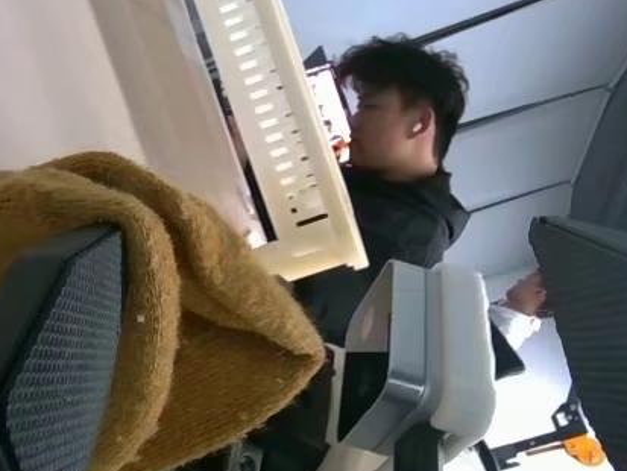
Tell me the distance between the camera and the sock @ (143, 268).
Around 9.9 cm.
Tell me the distance between the camera and the spot at (401, 406).
Around 14.0 cm.
Tell me the distance between the camera and the spot at (81, 170).
Around 12.1 cm.
Tell me the distance between the camera and the spot at (292, 55).
Around 34.7 cm.
Tell me the distance between the camera and the spot at (454, 424).
Around 13.7 cm.
Tell me the distance between the camera and the spot at (149, 34).
Around 46.5 cm.
How far is the spot at (454, 424) to the sock @ (143, 268)?
Around 8.0 cm.
How far does the spot at (248, 287) sit from the spot at (401, 406)?
Around 4.4 cm.
